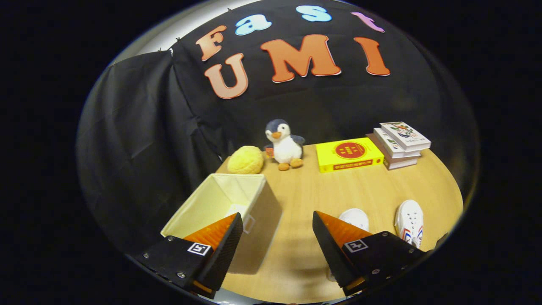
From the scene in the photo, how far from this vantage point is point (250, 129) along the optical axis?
876 mm

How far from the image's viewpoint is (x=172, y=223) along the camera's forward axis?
23.5cm

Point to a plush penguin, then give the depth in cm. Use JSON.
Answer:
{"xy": [284, 145], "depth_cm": 54.9}

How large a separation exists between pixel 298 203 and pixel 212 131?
0.87m

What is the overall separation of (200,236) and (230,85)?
0.88 m

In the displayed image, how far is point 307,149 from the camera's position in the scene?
0.69 meters

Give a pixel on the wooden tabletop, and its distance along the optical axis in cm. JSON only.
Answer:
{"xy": [305, 191], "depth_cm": 43.6}

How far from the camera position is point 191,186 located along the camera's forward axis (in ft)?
3.11

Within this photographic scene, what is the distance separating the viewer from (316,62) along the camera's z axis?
504mm

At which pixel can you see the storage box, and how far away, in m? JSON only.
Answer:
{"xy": [224, 212], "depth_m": 0.406}

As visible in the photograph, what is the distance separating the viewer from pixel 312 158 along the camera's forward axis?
60.2 centimetres

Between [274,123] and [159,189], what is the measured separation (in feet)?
2.89

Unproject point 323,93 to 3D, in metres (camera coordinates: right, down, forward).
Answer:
(0.243, -0.374, 0.607)

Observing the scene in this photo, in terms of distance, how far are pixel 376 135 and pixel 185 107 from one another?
1.24m

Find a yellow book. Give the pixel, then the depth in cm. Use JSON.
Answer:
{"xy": [349, 154], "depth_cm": 48.5}

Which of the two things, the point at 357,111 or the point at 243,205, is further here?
the point at 357,111

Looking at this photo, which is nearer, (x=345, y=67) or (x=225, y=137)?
(x=345, y=67)

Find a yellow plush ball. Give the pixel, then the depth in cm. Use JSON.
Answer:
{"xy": [245, 160], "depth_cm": 55.7}

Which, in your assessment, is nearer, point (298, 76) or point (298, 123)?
point (298, 76)

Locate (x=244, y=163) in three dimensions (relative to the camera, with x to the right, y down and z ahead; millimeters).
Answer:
(-123, 24, 554)

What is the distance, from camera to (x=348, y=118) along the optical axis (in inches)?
25.23

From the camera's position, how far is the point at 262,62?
22.72 inches
